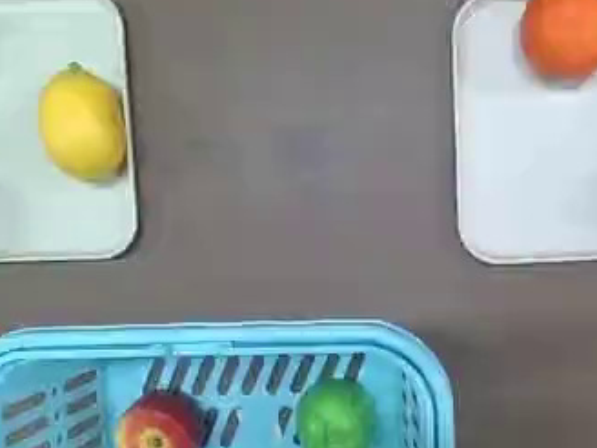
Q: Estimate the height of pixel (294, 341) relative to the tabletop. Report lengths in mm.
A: 174
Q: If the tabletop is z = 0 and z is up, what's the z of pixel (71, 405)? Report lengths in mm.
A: 51
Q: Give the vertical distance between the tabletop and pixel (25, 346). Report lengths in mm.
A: 174
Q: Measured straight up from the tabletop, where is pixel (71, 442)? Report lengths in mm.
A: 56
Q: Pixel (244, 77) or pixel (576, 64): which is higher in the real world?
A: pixel (576, 64)
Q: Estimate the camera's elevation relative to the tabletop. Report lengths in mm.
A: 599
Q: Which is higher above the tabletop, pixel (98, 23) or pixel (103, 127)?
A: pixel (103, 127)
